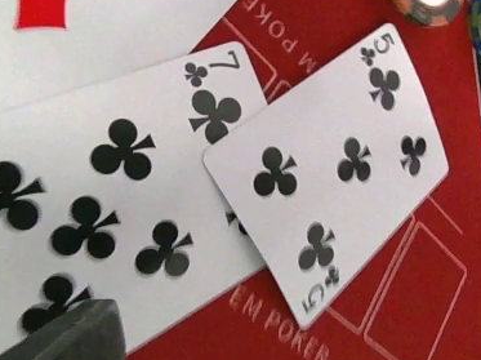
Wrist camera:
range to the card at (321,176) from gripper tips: 6.3 cm
